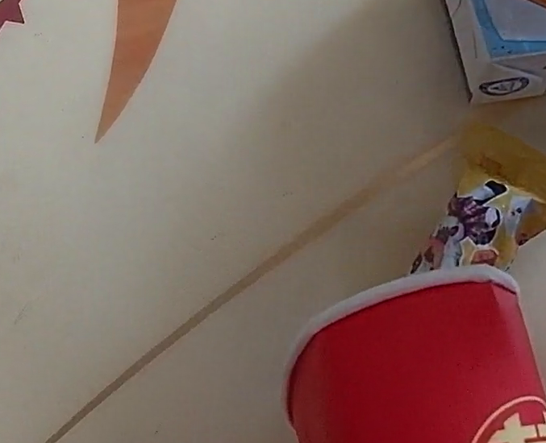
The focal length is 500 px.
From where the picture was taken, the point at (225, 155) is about 0.169 m away.
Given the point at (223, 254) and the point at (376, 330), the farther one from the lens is the point at (223, 254).
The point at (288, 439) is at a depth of 0.157 m.
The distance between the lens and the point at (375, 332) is 0.092 m.
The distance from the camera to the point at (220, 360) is 0.165 m.
